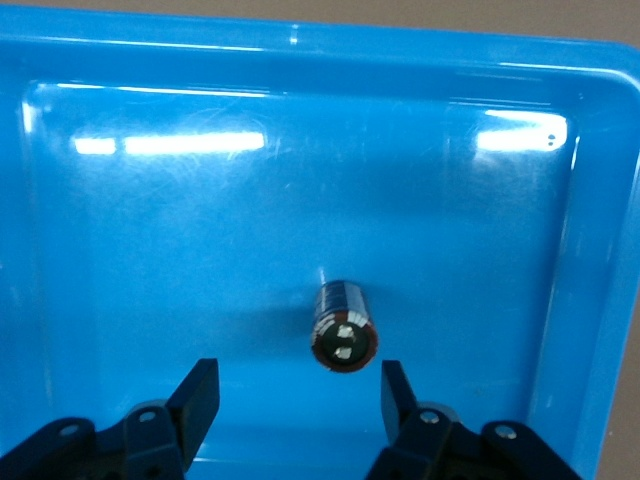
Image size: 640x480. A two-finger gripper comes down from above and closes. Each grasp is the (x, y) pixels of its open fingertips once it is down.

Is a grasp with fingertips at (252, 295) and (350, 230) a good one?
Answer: No

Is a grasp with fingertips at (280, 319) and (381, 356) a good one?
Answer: Yes

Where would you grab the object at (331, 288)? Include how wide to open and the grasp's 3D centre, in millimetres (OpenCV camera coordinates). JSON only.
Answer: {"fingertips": [[291, 324], [391, 308]], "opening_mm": 53, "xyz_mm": [9, 38, 202]}

